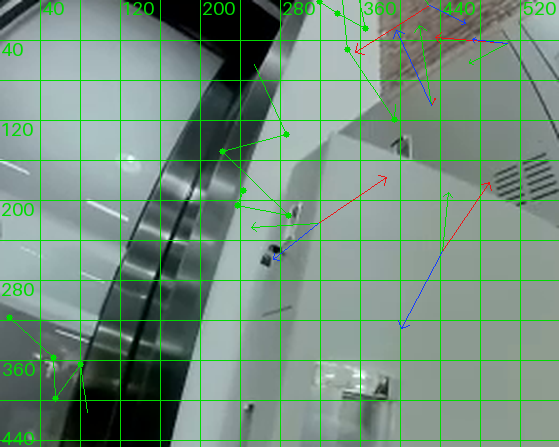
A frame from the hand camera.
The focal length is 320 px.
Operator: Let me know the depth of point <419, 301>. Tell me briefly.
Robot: The camera sees point <419, 301> at a depth of 15.5 cm.
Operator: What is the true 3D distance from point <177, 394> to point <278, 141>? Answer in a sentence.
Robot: The actual distance between point <177, 394> and point <278, 141> is close to 72.8 cm.
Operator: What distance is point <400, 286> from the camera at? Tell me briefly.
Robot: The image puts point <400, 286> at a depth of 15.7 cm.
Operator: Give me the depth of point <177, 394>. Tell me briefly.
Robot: Point <177, 394> sits 50.9 cm from the camera.
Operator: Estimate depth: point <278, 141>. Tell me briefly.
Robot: The distance between the lens and point <278, 141> is 96.2 cm.
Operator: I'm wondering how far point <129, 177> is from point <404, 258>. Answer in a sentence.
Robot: In the real scene, point <404, 258> and point <129, 177> are separated by 87.3 cm, point to point.
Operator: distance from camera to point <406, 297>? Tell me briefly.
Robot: Point <406, 297> has a depth from the camera of 15.5 cm.
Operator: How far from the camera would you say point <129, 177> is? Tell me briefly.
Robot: Point <129, 177> is at a depth of 87.8 cm.
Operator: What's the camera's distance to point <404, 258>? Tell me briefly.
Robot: In camera coordinates, point <404, 258> has a depth of 16.7 cm.
